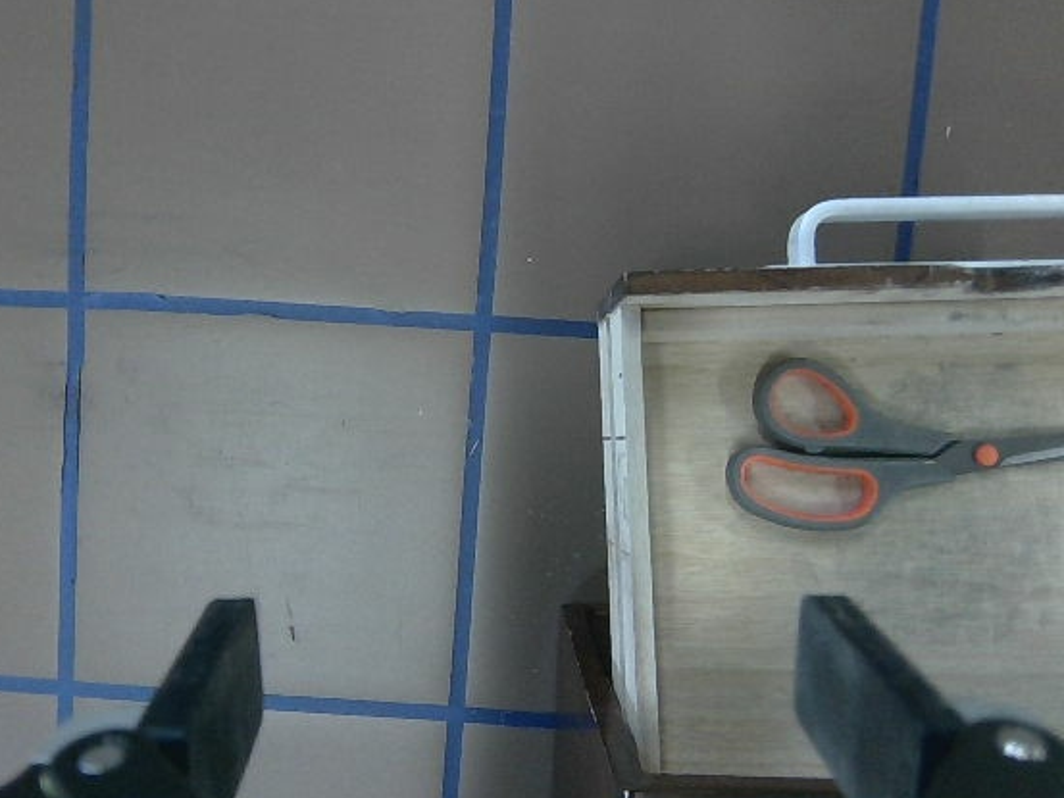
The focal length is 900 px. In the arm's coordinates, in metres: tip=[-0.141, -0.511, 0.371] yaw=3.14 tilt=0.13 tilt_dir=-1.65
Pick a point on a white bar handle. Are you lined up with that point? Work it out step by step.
White bar handle: at (874, 206)
Where the gripper would land: (492, 404)
Offset right in the picture ≈ 0.165 m
Offset up in the picture ≈ 0.096 m
Picture right, in the arm's axes = (cos(yaw), sin(yaw)) = (cos(3.14), sin(3.14)) = (-1.000, 0.002)
Picture up, in the arm's axes = (-sin(yaw), cos(yaw)) = (-0.002, -1.000)
Move = offset right * picture right + offset up * picture up = 0.165 * (-1.000, 0.002) + 0.096 * (-0.002, -1.000) = (-0.165, -0.096) m
New position = tip + move = (-0.141, -0.511) + (-0.165, -0.096) = (-0.306, -0.607) m
Distance to move = sqrt((-0.165)^2 + (-0.096)^2) = 0.191 m
Lined up (within 0.02 m)? 0.191 >= 0.02, so no
